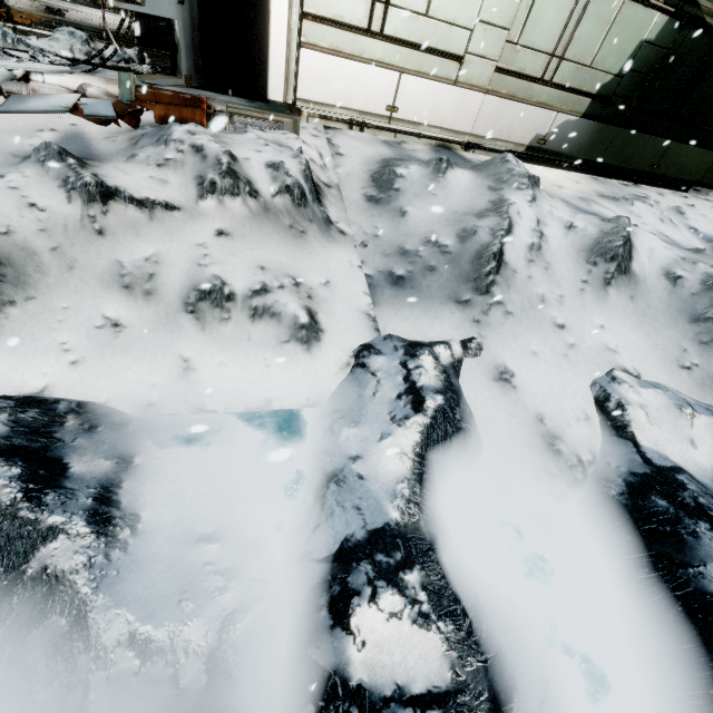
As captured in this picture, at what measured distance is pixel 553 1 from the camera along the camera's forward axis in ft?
20.2

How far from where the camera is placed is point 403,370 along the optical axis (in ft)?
11.6

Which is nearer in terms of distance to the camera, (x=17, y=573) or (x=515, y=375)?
(x=17, y=573)

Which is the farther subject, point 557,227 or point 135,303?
point 557,227

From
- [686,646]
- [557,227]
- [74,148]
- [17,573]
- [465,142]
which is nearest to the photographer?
[17,573]

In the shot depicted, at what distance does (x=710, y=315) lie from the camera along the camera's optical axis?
5074 mm

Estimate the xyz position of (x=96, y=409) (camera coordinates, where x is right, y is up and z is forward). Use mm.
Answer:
(-2052, -417, 2812)

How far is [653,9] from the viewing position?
259 inches

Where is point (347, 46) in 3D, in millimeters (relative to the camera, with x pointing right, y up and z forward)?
(-159, 5195, 5969)

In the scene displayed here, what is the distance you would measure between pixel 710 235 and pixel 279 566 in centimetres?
1087

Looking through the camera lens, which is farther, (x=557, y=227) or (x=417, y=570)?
(x=557, y=227)

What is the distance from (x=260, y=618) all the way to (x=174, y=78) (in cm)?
724

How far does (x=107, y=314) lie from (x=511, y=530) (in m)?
3.99

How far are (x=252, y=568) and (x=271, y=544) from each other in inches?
8.4

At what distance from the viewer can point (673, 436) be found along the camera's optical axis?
3895 millimetres

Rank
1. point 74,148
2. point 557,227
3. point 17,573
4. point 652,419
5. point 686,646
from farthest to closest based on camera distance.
point 557,227 → point 74,148 → point 652,419 → point 686,646 → point 17,573

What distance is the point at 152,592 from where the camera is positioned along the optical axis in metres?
2.12

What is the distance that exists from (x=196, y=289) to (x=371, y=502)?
8.15 feet

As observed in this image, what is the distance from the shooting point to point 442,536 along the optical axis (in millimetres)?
2795

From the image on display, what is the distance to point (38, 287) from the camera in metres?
3.03

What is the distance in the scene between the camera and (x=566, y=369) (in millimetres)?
4270

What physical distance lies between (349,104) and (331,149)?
1119 mm

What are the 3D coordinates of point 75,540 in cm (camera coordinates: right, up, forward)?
(-167, -109, 212)
